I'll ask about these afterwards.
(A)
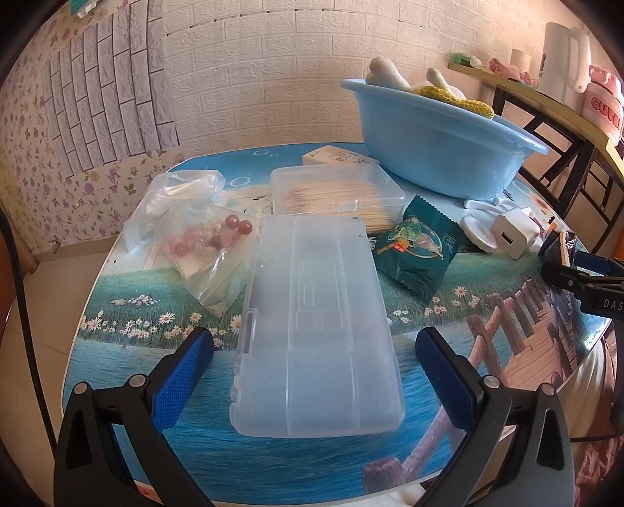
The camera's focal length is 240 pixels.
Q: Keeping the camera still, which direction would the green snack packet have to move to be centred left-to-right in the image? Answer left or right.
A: left
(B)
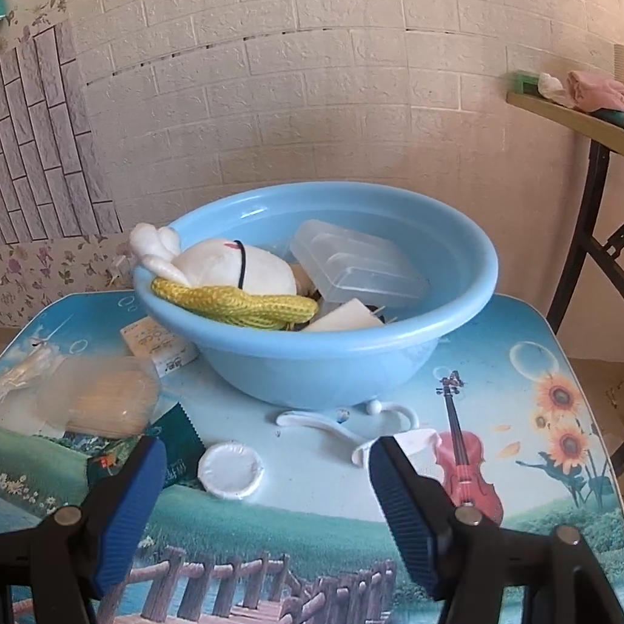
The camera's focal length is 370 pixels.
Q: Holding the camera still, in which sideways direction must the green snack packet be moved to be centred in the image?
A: right
